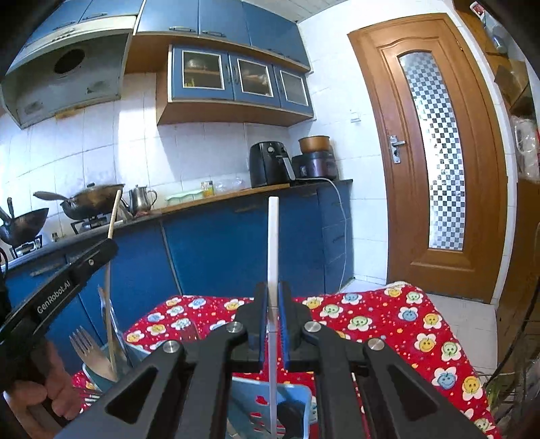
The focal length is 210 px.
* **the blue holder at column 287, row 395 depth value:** 10.5 centimetres
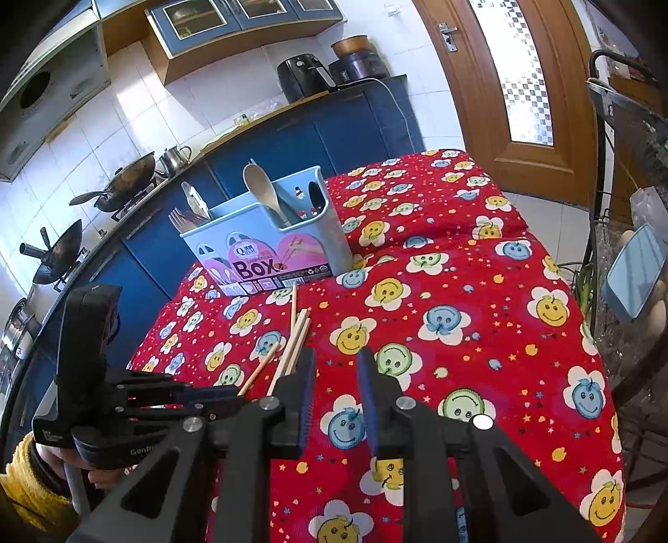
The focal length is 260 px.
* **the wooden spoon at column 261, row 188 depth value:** 26.3 centimetres
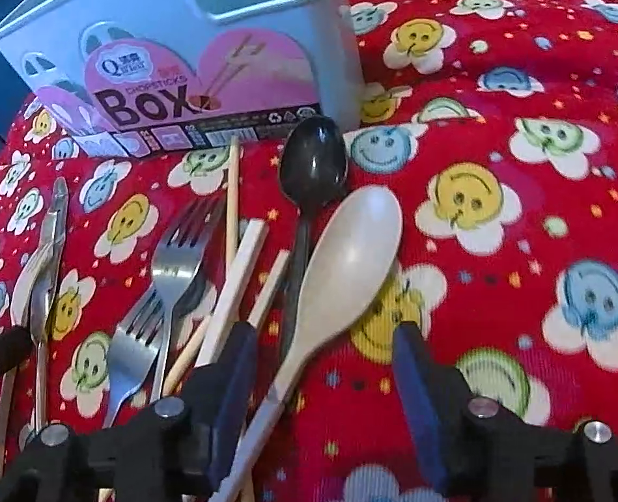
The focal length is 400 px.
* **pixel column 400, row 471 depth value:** 10.4 centimetres
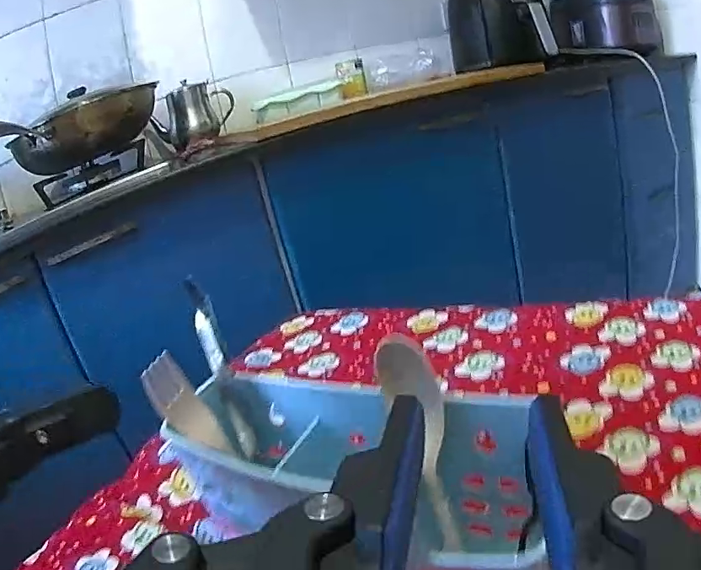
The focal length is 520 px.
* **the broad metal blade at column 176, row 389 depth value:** 26.3 centimetres
